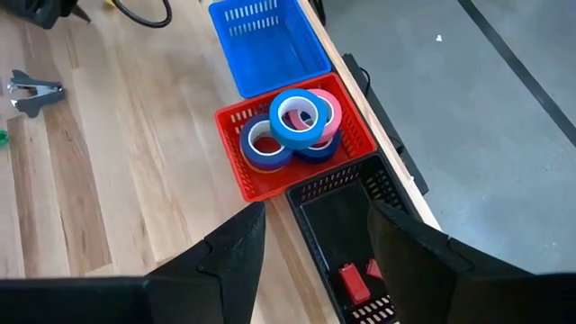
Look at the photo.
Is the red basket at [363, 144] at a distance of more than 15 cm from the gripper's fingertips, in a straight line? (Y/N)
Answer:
Y.
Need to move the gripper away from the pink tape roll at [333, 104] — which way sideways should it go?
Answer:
Left.
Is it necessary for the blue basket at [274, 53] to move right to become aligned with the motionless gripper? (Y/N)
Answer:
Y.
